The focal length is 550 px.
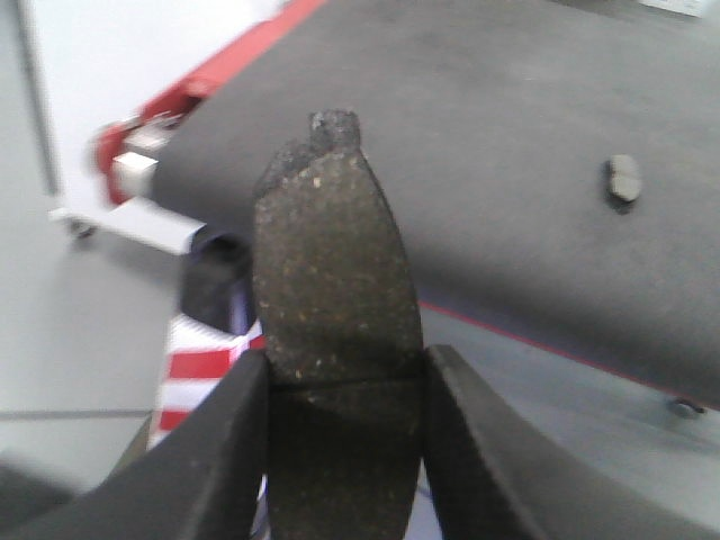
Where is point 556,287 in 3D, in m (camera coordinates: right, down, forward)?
(0.198, 0.040, 0.528)

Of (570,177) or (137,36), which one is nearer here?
(570,177)

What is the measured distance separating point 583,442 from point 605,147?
68.8cm

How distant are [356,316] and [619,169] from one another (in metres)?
0.621

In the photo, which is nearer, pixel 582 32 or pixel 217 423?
pixel 217 423

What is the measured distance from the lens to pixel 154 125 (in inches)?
24.27

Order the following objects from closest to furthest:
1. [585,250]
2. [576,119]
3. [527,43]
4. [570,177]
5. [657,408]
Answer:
[585,250] → [570,177] → [576,119] → [527,43] → [657,408]

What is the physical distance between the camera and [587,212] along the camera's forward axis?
23.58 inches

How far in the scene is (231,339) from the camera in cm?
76.0

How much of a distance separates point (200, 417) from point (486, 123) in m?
0.668

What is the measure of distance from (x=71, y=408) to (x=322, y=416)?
4.140 ft

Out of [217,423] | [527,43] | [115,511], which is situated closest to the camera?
[115,511]

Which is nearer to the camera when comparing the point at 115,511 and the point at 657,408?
the point at 115,511

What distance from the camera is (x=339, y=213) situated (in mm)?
113

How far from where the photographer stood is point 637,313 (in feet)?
1.690

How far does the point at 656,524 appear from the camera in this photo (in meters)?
0.060

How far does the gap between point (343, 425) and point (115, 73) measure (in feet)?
3.815

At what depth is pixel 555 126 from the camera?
718mm

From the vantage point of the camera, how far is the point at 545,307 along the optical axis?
526 millimetres

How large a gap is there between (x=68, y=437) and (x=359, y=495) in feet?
3.987

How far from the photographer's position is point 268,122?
0.636 meters

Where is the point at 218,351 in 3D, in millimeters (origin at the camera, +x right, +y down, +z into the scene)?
(-178, 149, 780)

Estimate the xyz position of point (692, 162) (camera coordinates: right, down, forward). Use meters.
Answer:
(0.432, -0.103, 0.701)
